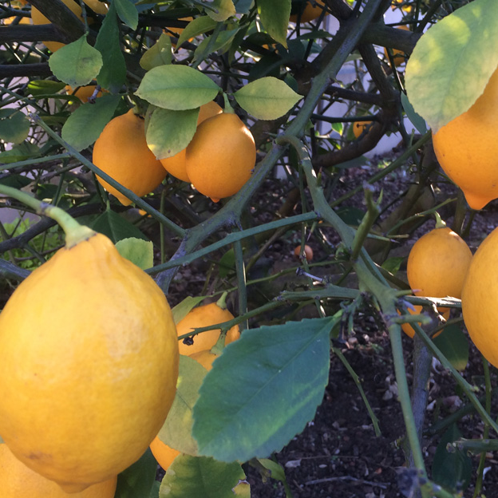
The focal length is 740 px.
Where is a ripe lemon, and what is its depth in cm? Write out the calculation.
Location: (81, 365)
Edges: (62, 488), (100, 234)
Size in pixels = √((100 − 62)² + (488 − 234)²) = 257 px
Real size ≈ 9.2 cm
Depth = focal length × real size / size in pixels = 740 × 9.2 / 257 = 26.5 cm
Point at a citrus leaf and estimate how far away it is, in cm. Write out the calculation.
Location: (262, 390)
Edges: (202, 454), (331, 317)
Size in pixels = √((331 − 202)² + (454 − 317)²) = 188 px
Real size ≈ 7.2 cm
Depth = focal length × real size / size in pixels = 740 × 7.2 / 188 = 28.3 cm
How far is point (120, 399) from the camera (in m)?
0.265
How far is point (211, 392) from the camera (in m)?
0.276
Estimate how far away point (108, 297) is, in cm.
26.7
